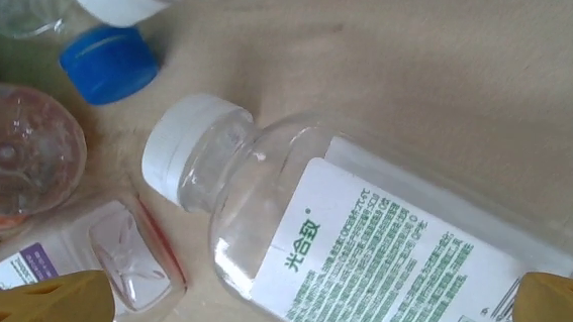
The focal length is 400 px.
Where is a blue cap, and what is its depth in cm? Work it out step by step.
Pixel: (108, 63)
Endpoints: (74, 84), (144, 42)
Span in pixels = sqrt((144 - 74)**2 + (84 - 42)**2) = 82 px
Physical span ~ 3.0 cm
Depth = focal length * physical span / span in pixels = 400 * 3.0 / 82 = 14.6 cm
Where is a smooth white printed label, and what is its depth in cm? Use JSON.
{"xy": [409, 298], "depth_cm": 11.0}
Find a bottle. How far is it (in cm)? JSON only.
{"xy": [343, 237], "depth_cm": 11.1}
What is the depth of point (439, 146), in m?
0.14
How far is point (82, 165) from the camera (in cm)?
17.3
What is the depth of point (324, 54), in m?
0.14
